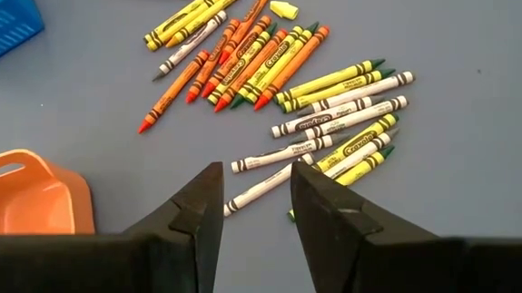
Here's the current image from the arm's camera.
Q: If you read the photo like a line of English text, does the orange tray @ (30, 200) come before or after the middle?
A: before
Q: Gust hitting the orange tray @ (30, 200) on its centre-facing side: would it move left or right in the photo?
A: left
